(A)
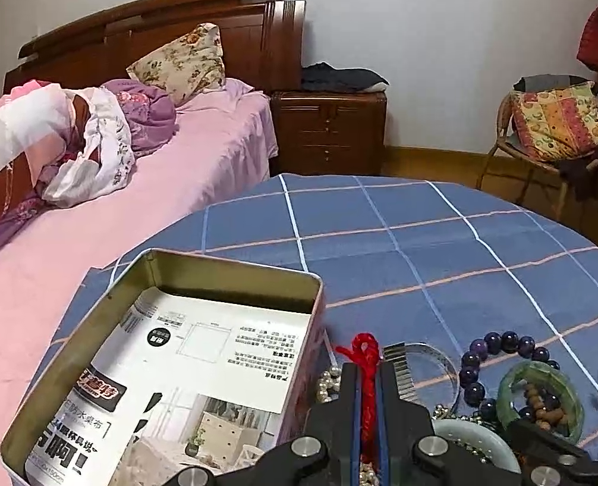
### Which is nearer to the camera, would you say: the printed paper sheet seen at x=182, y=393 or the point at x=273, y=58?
The printed paper sheet seen at x=182, y=393.

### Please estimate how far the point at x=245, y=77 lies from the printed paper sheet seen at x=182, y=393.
About 5.6 feet.

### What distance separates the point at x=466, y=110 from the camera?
About 6.3 feet.

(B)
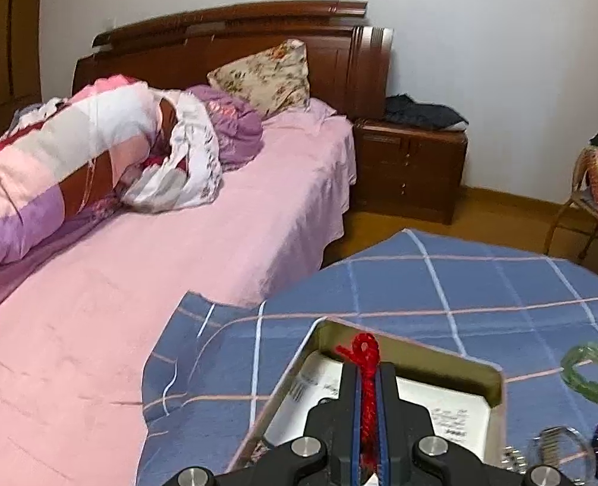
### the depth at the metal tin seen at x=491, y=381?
About 0.7 feet.

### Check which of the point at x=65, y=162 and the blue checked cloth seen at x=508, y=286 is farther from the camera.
The point at x=65, y=162.

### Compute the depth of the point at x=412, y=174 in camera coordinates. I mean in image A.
About 6.4 feet.

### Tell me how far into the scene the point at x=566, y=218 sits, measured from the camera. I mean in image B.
About 5.4 feet.

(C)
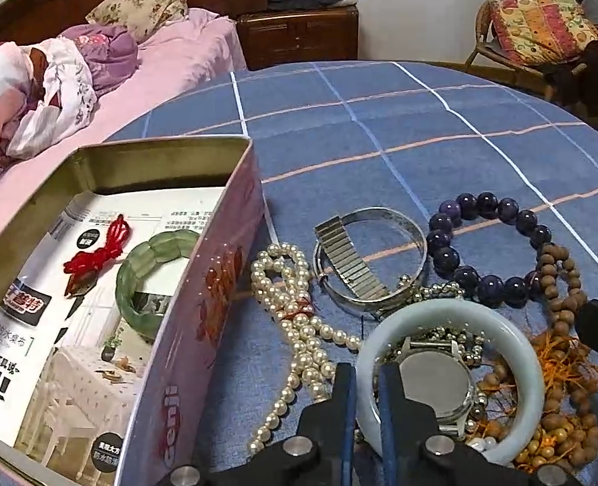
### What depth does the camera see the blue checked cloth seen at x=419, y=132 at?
About 0.9 feet.

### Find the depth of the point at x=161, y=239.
About 0.6 feet.

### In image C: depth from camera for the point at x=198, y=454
About 0.4 feet.

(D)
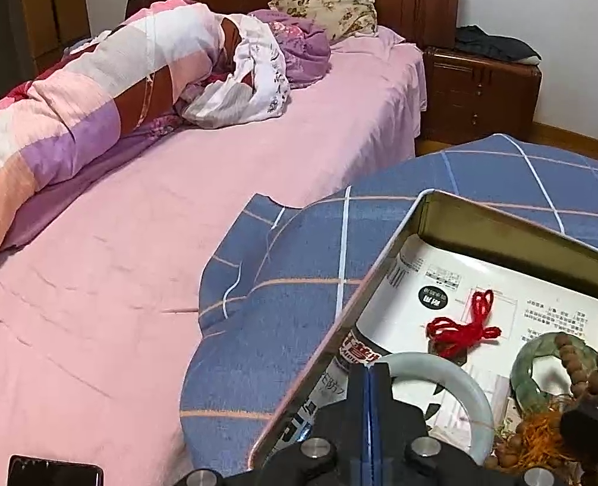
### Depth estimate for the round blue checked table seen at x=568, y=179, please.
About 1.0 feet.

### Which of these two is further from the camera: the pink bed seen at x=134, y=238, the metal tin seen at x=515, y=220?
The pink bed.

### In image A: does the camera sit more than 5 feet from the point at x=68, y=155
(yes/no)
No.

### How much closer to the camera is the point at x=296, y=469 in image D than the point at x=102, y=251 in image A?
1.8 feet.

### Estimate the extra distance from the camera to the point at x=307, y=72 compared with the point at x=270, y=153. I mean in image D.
About 1.1 feet.

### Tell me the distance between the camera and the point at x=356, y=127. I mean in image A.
About 5.4 feet.

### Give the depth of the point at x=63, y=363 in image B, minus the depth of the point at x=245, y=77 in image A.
-4.0 feet.

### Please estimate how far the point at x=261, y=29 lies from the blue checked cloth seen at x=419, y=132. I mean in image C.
About 4.8 feet.

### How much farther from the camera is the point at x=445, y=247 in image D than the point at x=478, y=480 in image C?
0.6 feet.

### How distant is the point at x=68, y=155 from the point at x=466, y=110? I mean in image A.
About 6.6 feet.

